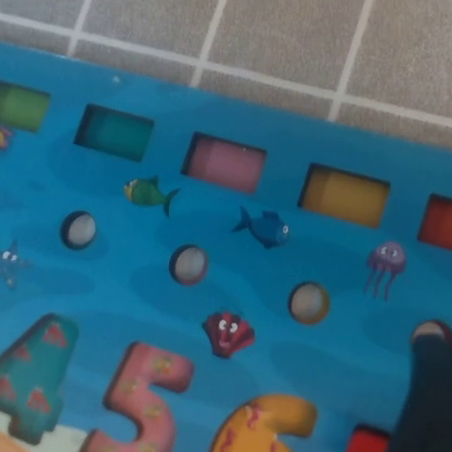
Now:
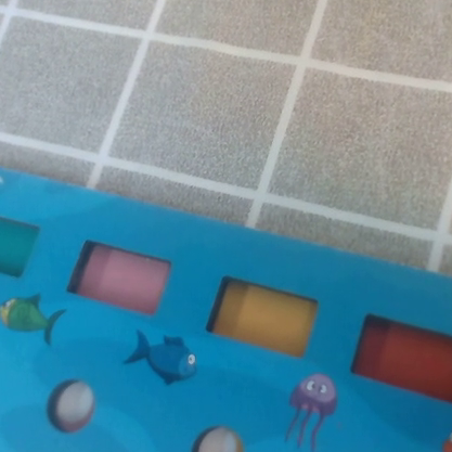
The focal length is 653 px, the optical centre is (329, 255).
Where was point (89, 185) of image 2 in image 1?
[191, 86]
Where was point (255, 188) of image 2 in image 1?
[334, 89]
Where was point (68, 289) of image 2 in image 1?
[181, 172]
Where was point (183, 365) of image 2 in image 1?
[279, 234]
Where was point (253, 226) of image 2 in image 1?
[333, 121]
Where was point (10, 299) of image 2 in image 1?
[133, 180]
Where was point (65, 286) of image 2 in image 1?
[179, 169]
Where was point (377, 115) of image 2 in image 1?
[442, 26]
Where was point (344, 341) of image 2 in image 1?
[411, 216]
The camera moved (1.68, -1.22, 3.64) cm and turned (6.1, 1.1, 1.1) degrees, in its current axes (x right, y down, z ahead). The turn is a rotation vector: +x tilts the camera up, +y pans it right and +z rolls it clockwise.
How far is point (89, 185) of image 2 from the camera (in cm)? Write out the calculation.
Match in image 1: (191, 86)
Lens distortion: small
With the camera's turn undone = (191, 86) rotated by (-6.1, -1.1, -1.1) degrees = (178, 161)
Disparity in x = 178 - 89 = 89 px
Pixels from centre = 178 - 329 = -151 px
Depth = (focal length * move right - pixels from centre * move ahead) / disparity = (653 * 1.68 - (-151) * 3.64) / 89 = (1097.04 - (-549.64)) / 89 = 1646.68 / 89 = 18.5 cm
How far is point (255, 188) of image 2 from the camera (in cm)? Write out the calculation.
Match in image 1: (334, 89)
Lens distortion: small
With the camera's turn undone = (334, 89) rotated by (-6.1, -1.1, -1.1) degrees = (319, 161)
Disparity in x = 319 - 255 = 64 px
Pixels from centre = 319 - 329 = -10 px
Depth = (focal length * move right - pixels from centre * move ahead) / disparity = (653 * 1.68 - (-10) * 3.64) / 64 = (1097.04 - (-36.4)) / 64 = 1133.44 / 64 = 17.7 cm
